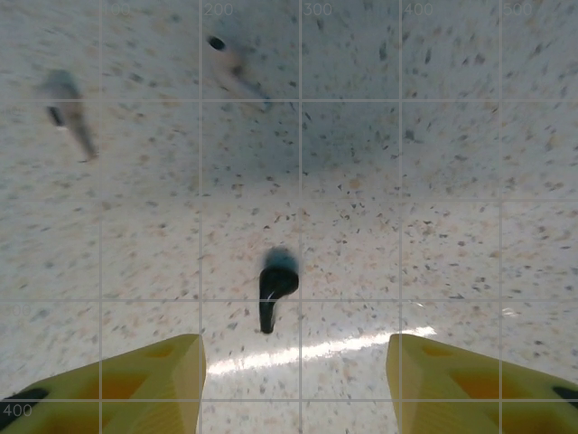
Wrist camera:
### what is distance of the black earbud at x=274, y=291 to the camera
5.6 inches

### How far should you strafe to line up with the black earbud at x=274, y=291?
left by 0.3 inches

